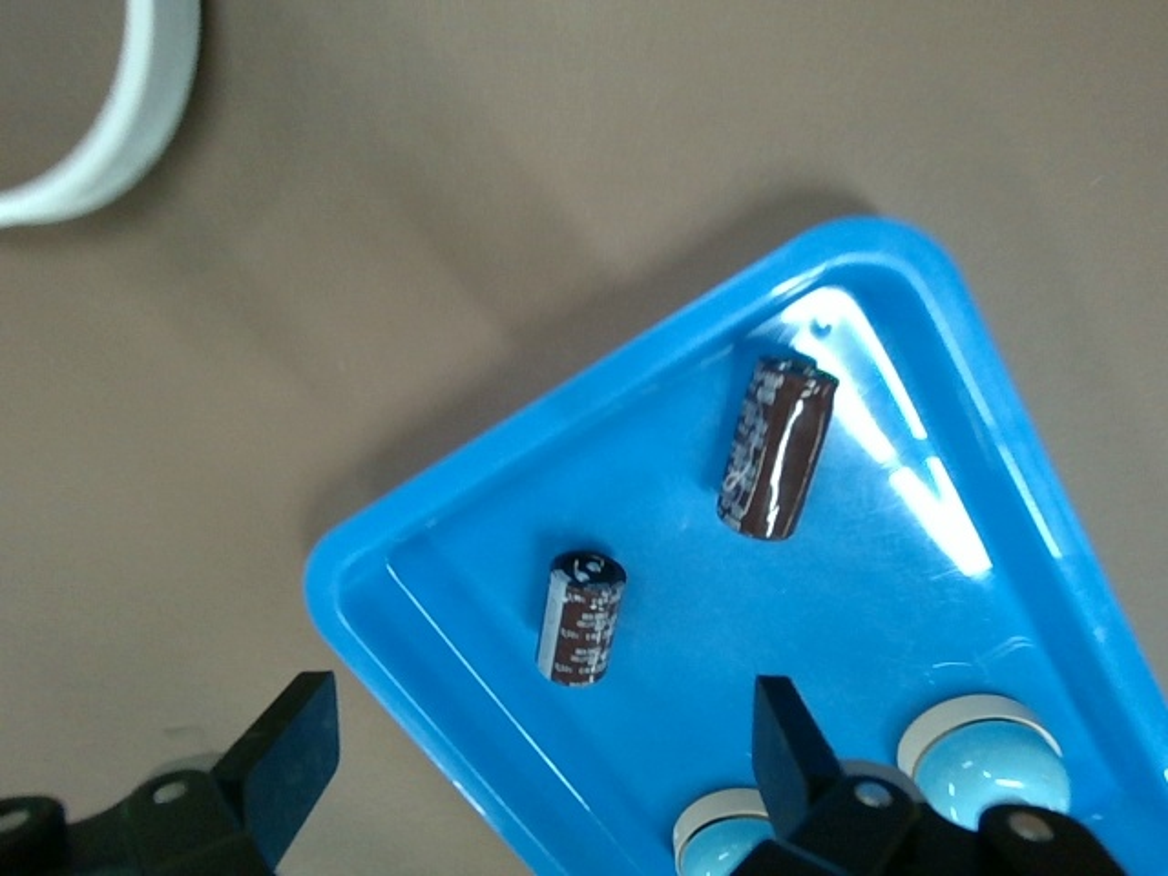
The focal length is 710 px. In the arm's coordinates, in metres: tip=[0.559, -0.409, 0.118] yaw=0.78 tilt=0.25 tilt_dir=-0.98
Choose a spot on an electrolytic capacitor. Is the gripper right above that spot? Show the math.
Electrolytic capacitor: at (586, 588)
Going straight down, the gripper lands at: (577, 500)
Error right in the picture ≈ 0.004 m
Error up in the picture ≈ -0.024 m
Picture right, in the arm's axes = (cos(yaw), sin(yaw)) = (cos(0.78), sin(0.78)) = (0.711, 0.703)
Picture up, in the arm's axes = (-sin(yaw), cos(yaw)) = (-0.703, 0.711)
Move = error right × picture right + error up × picture up = 0.004 × (0.711, 0.703) + (-0.024) × (-0.703, 0.711) = (0.020, -0.014) m
New position = tip + move = (0.559, -0.409) + (0.020, -0.014) = (0.579, -0.423) m
Length of the move = √(0.020² + (-0.014)²) = 0.024 m
Lined up (within 0.02 m)? 0.024 ≥ 0.02, so no
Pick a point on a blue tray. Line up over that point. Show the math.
Blue tray: at (938, 575)
Going straight down, the gripper lands at: (577, 500)
Error right in the picture ≈ 0.147 m
Error up in the picture ≈ -0.034 m
Picture right, in the arm's axes = (cos(yaw), sin(yaw)) = (cos(0.78), sin(0.78)) = (0.711, 0.703)
Picture up, in the arm's axes = (-sin(yaw), cos(yaw)) = (-0.703, 0.711)
Move = error right × picture right + error up × picture up = 0.147 × (0.711, 0.703) + (-0.034) × (-0.703, 0.711) = (0.128, 0.079) m
New position = tip + move = (0.559, -0.409) + (0.128, 0.079) = (0.687, -0.330) m
Length of the move = √(0.128² + 0.079²) = 0.150 m
Lined up before moving (within 0.02 m)? 0.150 ≥ 0.02, so no
